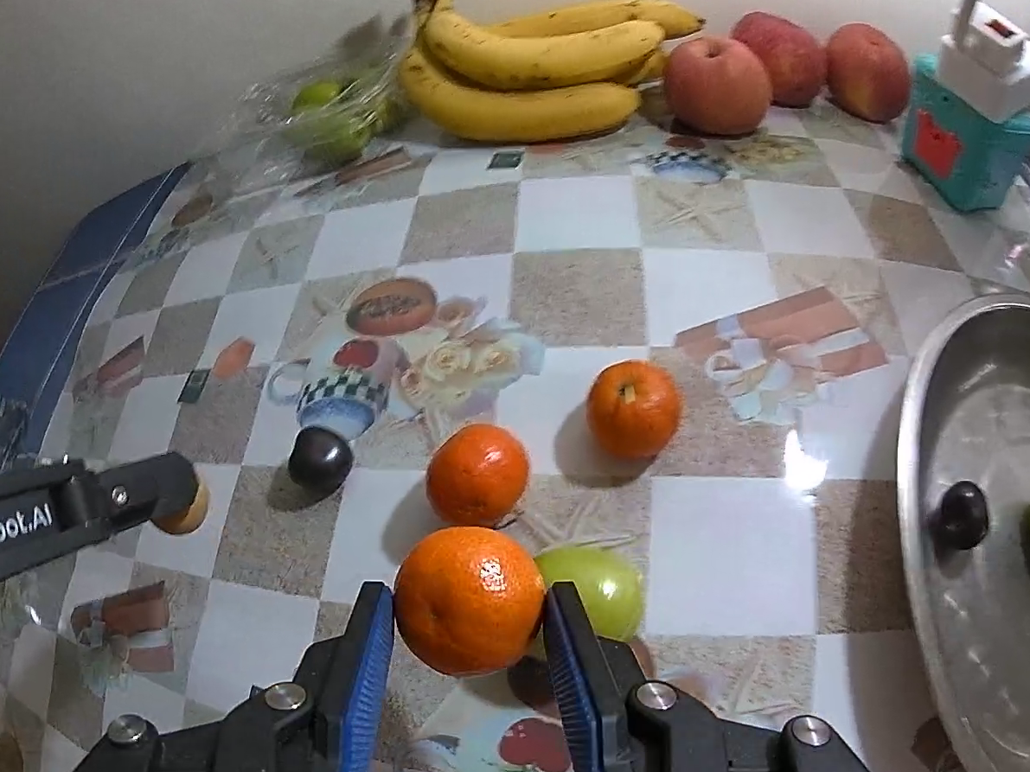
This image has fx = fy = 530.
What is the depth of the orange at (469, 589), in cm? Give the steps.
Actual size ≈ 3.4 cm
Opposite edges: (469, 527), (469, 674)
Apparent size = 674 − 527 = 147 px
Distance from the camera = focal length × actual size ÷ apparent size = 530 × 3.4 ÷ 147 = 12.3 cm
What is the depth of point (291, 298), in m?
0.304
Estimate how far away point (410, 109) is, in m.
0.360
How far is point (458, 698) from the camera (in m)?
0.185
